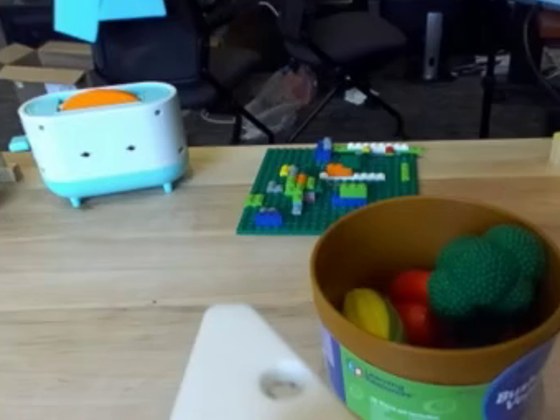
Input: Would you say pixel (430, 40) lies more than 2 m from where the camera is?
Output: Yes.
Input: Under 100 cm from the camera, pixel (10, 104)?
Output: No.
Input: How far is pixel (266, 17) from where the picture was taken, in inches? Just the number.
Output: 117.4
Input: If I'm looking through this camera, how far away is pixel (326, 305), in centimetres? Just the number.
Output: 30.7
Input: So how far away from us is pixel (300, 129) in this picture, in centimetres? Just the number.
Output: 261.1
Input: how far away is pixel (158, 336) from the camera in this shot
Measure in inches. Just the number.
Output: 17.4
